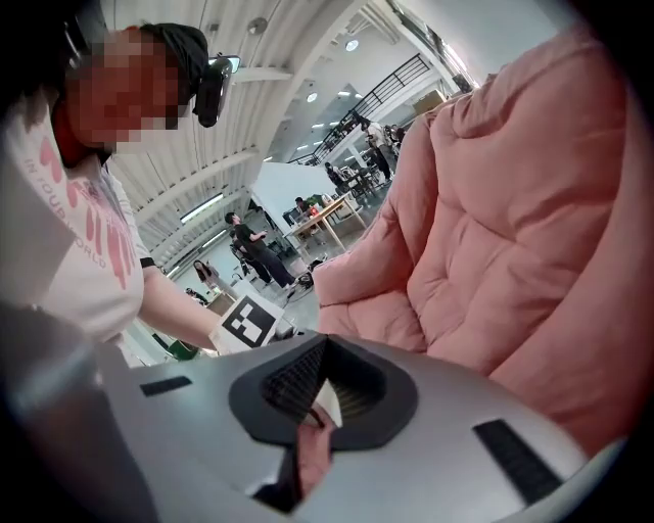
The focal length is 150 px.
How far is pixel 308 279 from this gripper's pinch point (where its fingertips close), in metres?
1.983

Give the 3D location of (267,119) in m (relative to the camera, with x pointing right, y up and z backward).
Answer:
(-1.059, 2.399, -2.032)

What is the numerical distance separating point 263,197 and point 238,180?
793 millimetres

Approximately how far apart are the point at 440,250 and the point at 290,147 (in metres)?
5.270

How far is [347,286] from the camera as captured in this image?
52.8 cm

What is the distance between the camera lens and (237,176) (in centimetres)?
310.2

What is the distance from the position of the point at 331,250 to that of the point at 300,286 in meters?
0.850

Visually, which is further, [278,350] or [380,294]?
[380,294]

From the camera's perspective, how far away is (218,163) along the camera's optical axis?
2.256 meters

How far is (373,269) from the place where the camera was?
47.8 centimetres

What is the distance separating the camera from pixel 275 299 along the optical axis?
245.7cm

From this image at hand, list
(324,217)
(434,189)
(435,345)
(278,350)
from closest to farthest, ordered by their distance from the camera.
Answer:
(278,350)
(435,345)
(434,189)
(324,217)

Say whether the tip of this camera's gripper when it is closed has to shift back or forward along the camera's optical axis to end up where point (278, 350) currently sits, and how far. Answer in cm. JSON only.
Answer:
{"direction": "back", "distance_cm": 3.0}

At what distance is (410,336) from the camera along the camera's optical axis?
1.123 feet

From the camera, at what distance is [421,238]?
0.378m

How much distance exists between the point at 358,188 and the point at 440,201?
348.0 centimetres

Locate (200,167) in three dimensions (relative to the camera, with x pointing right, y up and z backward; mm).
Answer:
(-2250, 1587, -2018)

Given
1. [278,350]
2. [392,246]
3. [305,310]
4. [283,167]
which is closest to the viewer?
[278,350]

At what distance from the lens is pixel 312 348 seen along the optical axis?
88mm

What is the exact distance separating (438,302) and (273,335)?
33.2 cm

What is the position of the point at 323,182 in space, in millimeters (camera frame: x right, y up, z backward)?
(-144, 2310, -4492)

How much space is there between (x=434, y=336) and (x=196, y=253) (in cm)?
551.2

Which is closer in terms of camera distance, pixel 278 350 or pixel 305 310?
pixel 278 350

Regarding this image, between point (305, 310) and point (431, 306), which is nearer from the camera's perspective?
point (431, 306)

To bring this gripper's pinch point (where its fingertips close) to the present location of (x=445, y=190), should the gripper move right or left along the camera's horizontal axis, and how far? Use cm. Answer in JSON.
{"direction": "right", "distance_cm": 24.8}

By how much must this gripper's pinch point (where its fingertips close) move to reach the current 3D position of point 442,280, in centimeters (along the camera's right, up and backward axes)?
(26.2, 0.0, -18.6)

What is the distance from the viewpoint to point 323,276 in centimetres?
58.9
